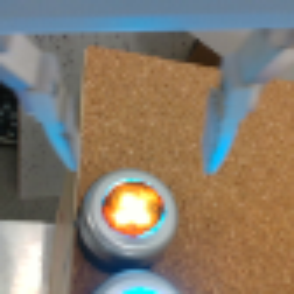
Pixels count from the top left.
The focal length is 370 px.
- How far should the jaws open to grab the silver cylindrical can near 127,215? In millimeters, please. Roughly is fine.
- 65 millimetres
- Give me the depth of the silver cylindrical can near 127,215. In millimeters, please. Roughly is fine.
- 244 millimetres
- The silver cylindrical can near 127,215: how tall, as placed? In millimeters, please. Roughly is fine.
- 43 millimetres
